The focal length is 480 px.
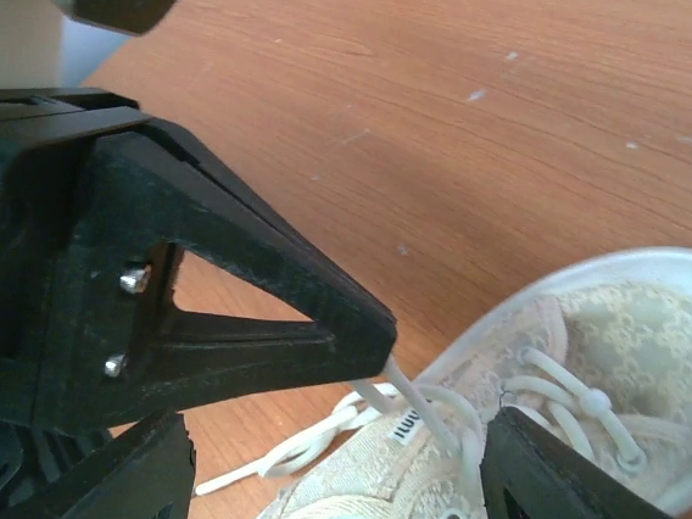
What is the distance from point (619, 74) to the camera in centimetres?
29.0

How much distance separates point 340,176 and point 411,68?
10.2cm

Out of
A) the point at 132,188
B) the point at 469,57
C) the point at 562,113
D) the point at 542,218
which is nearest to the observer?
the point at 132,188

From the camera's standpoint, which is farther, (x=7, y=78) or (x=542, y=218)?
(x=542, y=218)

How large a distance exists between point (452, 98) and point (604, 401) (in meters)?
0.23

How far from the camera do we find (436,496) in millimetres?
151

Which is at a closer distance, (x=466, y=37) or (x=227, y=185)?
(x=227, y=185)

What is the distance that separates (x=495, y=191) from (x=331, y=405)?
0.502 feet

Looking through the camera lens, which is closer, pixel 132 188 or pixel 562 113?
pixel 132 188

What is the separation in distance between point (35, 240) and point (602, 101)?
30.4cm

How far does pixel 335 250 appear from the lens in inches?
11.87

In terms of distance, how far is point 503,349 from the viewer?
191 mm

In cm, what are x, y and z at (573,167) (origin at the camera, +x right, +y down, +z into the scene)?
(12.8, -5.2, 27.2)

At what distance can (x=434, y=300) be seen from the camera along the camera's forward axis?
0.26 metres

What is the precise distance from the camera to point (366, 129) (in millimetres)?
342

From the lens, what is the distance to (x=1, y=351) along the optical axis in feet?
0.29

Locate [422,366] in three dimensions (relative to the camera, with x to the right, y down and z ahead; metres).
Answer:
(0.039, 0.055, 0.248)

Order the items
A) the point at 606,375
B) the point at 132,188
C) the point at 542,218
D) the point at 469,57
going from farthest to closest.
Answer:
the point at 469,57 > the point at 542,218 > the point at 606,375 > the point at 132,188

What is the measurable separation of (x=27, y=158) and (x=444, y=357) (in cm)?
17.0

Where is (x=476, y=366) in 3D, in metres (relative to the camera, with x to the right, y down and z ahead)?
(0.052, 0.042, 0.189)

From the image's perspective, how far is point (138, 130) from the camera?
10.7cm

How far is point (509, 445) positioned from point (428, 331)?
17.7cm

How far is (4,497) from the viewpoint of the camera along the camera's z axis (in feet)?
0.98
